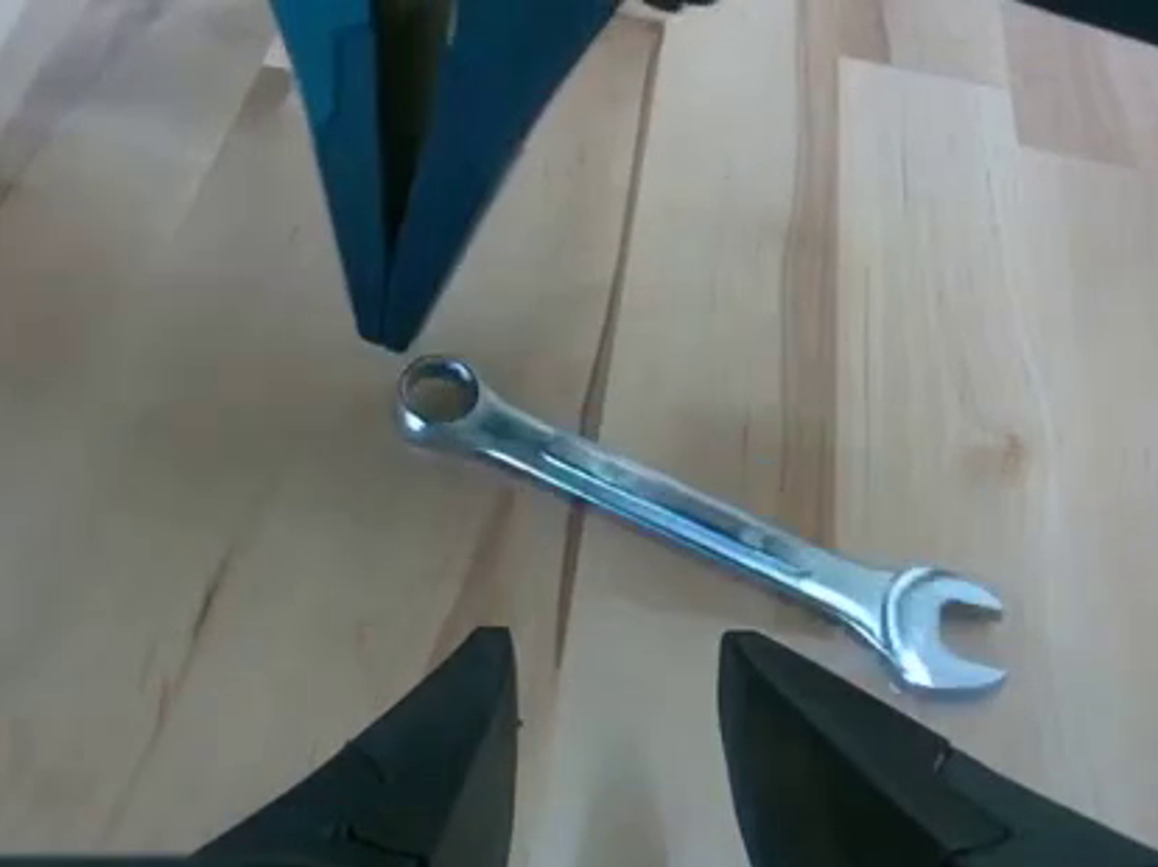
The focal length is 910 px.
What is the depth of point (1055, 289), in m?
0.19
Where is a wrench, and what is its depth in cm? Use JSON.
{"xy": [700, 521], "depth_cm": 15.4}
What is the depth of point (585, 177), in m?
0.19
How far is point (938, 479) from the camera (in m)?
0.16
